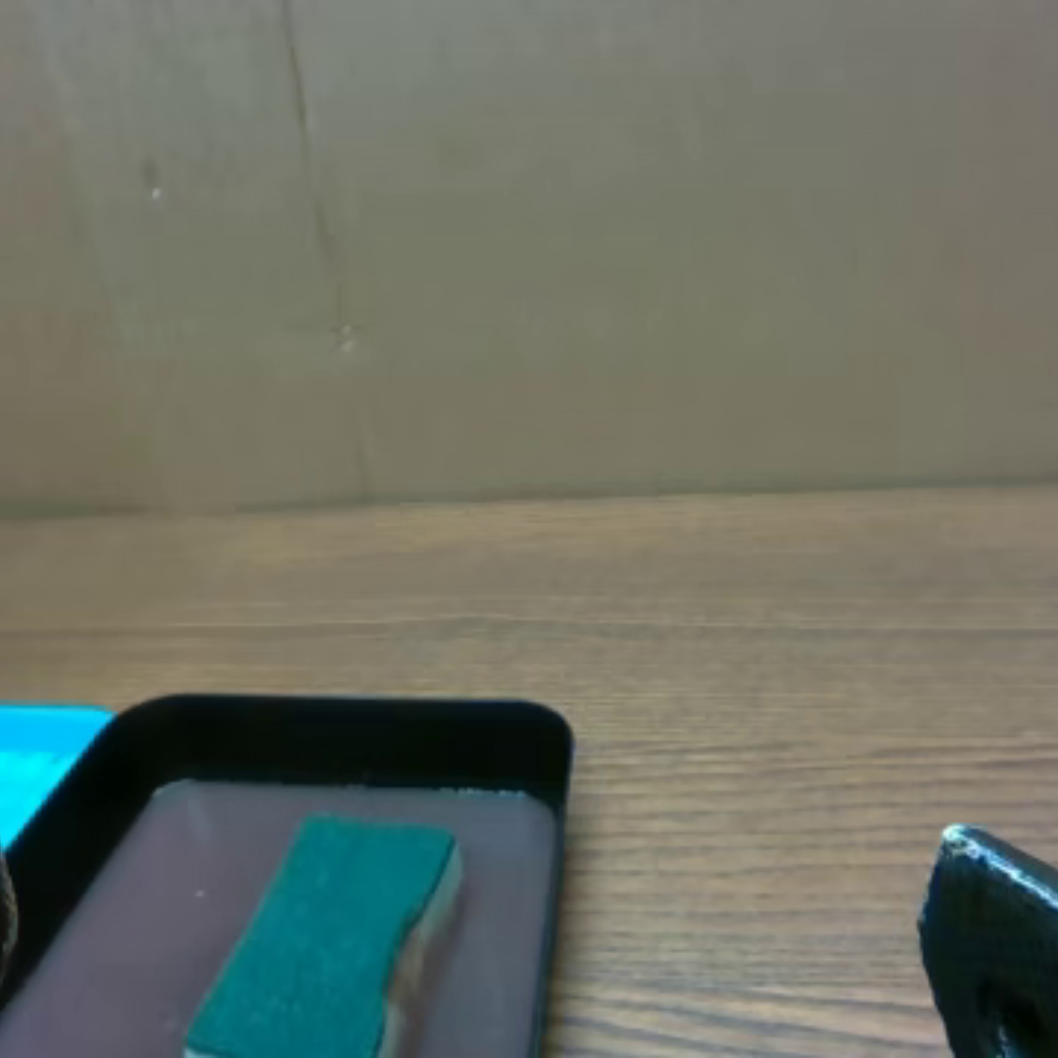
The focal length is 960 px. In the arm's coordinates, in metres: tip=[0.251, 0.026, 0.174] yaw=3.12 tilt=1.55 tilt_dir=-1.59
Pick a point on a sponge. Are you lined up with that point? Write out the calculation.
Sponge: pixel (315, 985)
Spot straight below the gripper: below the picture
Error right in the picture ~ -0.058 m
Error up in the picture ~ 0.115 m
Picture right, in the arm's axes = (cos(yaw), sin(yaw)) = (cos(3.12), sin(3.12)) = (-1.000, 0.022)
Picture up, in the arm's axes = (-sin(yaw), cos(yaw)) = (-0.022, -1.000)
Move = error right * picture right + error up * picture up = -0.058 * (-1.000, 0.022) + 0.115 * (-0.022, -1.000) = (0.055, -0.116) m
New position = tip + move = (0.251, 0.026) + (0.055, -0.116) = (0.306, -0.090) m
Distance to move = sqrt(0.055**2 + (-0.116)**2) = 0.128 m
Lined up (within 0.02 m)? 0.128 >= 0.02, so no
